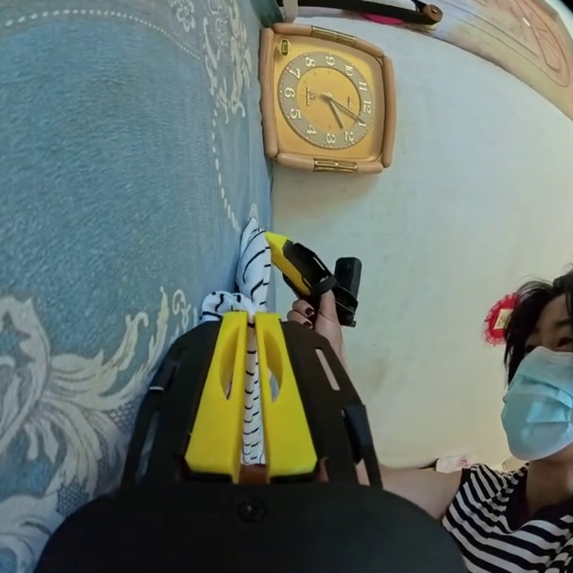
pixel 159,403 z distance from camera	2.7 in
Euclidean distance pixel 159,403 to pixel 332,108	29.4 in
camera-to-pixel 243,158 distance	12.7 in
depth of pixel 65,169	2.0 in
